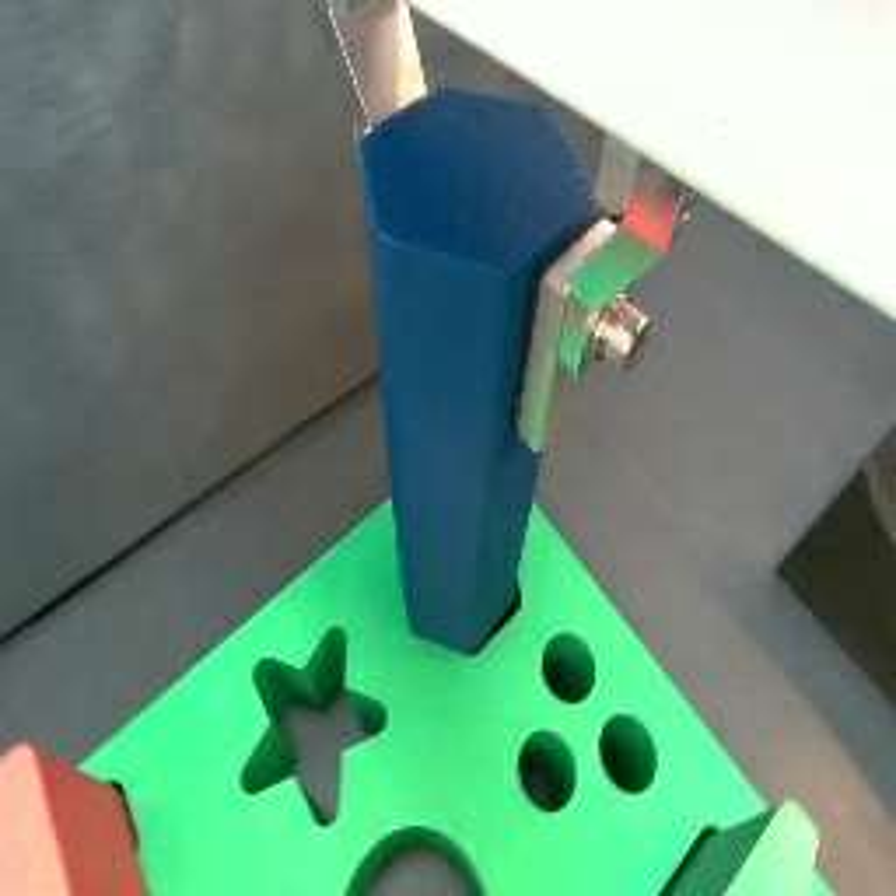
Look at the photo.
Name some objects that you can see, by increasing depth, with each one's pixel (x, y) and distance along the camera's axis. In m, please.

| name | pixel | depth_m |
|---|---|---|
| green block | [771, 852] | 0.147 |
| red block | [64, 831] | 0.155 |
| green block | [558, 757] | 0.220 |
| black object | [845, 568] | 0.254 |

